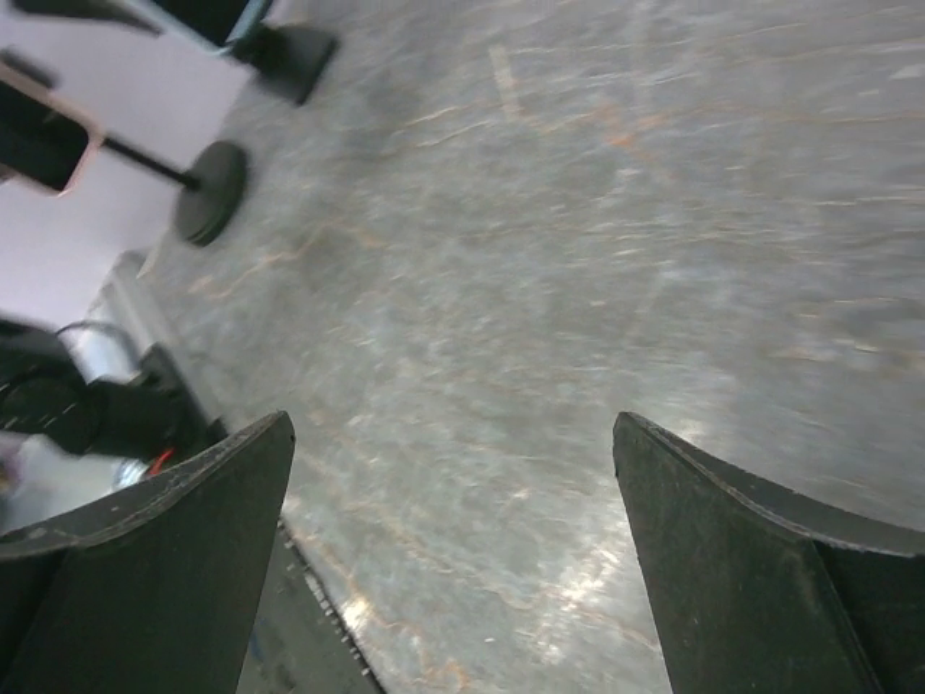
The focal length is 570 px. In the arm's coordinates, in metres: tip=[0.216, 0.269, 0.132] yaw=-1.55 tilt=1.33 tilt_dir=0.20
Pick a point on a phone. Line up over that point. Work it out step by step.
Phone: pixel (49, 138)
Going straight down, the gripper lands at: (624, 485)
Gap right in the image ~ -0.351 m
Gap up in the image ~ 0.274 m
Image right, in the arm's axes = (cos(yaw), sin(yaw)) = (cos(-1.55), sin(-1.55)) = (0.021, -1.000)
Image up, in the arm's axes = (-sin(yaw), cos(yaw)) = (1.000, 0.021)
Move = gap right * image right + gap up * image up = -0.351 * (0.021, -1.000) + 0.274 * (1.000, 0.021) = (0.267, 0.357) m
Target = tip + move = (0.216, 0.269) + (0.267, 0.357) = (0.483, 0.626) m
Distance to move = sqrt(0.267**2 + 0.357**2) = 0.446 m
Lined up before the move (within 0.02 m)? 0.446 >= 0.02, so no
